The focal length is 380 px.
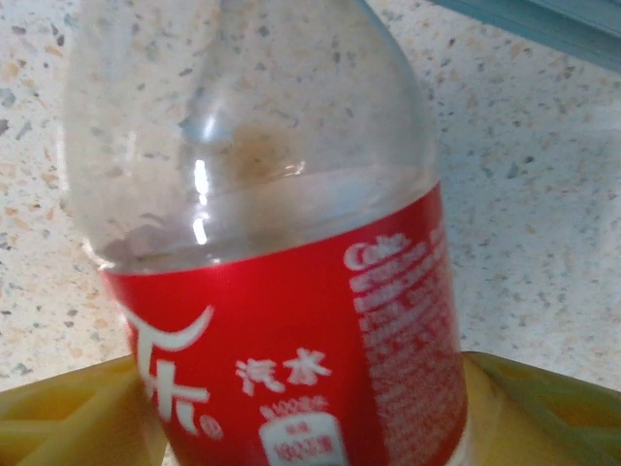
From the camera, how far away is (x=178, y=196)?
0.314 feet

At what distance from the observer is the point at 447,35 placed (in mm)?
108

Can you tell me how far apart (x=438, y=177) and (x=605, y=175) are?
70 mm

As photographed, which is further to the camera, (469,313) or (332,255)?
(469,313)

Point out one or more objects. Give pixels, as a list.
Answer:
- clear plastic bottle (291, 291)

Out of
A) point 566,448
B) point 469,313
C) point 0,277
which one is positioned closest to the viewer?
point 566,448

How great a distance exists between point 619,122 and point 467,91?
63 millimetres

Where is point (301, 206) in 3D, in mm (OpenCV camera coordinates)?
(-2, -7, 100)

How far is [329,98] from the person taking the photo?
103 millimetres

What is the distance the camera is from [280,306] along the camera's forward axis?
0.180 ft

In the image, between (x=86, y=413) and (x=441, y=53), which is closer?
(x=86, y=413)

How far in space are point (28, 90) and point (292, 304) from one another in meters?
0.080

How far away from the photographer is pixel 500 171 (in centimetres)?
12.2

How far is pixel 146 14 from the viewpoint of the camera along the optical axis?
0.288ft

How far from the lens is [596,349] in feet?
0.496

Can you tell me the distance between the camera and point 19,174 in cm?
8.8

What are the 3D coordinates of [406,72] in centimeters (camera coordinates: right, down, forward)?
(2.7, -4.6, 10.7)

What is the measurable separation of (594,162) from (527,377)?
0.096 meters
